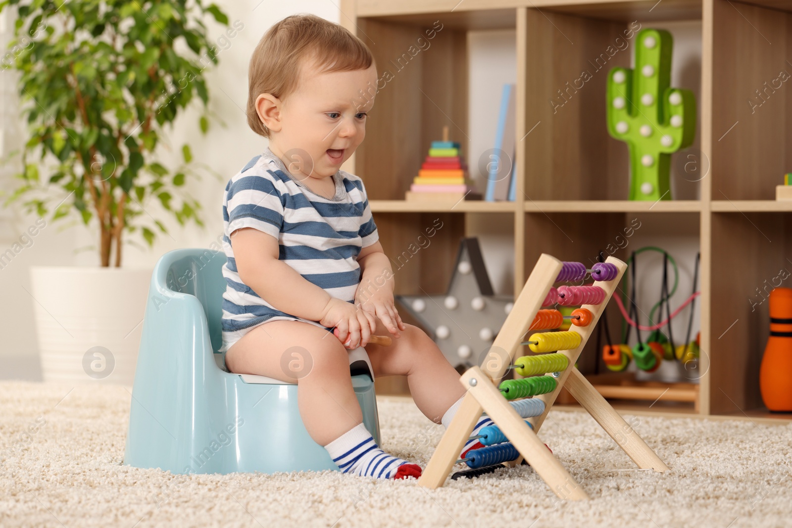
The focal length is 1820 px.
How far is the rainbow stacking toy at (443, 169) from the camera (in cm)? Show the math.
Endpoints: (405, 195), (482, 195)
Physical size: about 14.4 cm
Apparent size = 482 - 405 = 77 px
Depth = focal length * physical size / apparent size = 1820 * 14.4 / 77 = 340.4 cm
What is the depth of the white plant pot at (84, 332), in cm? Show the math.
Endpoints: (30, 280), (150, 280)
Physical size: about 23.6 cm
Apparent size = 150 - 30 = 120 px
Depth = focal length * physical size / apparent size = 1820 * 23.6 / 120 = 357.9 cm
